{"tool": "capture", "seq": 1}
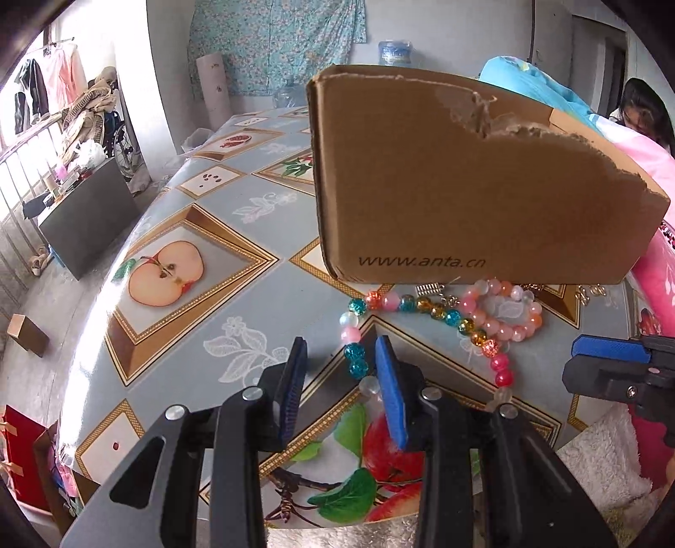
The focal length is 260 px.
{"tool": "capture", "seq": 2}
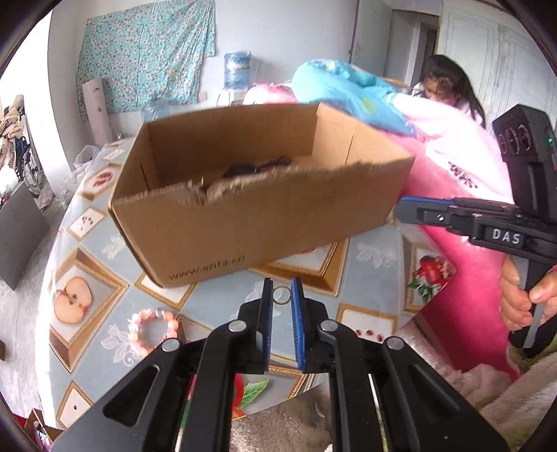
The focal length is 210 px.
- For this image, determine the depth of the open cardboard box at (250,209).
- Approx. 158 mm
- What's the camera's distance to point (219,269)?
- Approx. 197 mm
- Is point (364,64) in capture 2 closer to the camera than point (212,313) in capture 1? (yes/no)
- No
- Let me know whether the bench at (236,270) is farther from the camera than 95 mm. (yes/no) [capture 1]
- Yes
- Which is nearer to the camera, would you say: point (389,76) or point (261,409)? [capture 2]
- Point (261,409)
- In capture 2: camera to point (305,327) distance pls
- Approx. 78 mm
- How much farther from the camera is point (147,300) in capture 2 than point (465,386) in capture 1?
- 63 mm
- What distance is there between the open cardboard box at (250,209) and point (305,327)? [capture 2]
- Approx. 103 mm
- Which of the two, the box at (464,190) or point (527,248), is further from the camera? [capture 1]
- Point (527,248)
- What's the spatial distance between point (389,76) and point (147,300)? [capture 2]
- Approx. 3422 mm
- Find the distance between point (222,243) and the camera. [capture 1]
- Approx. 186 mm
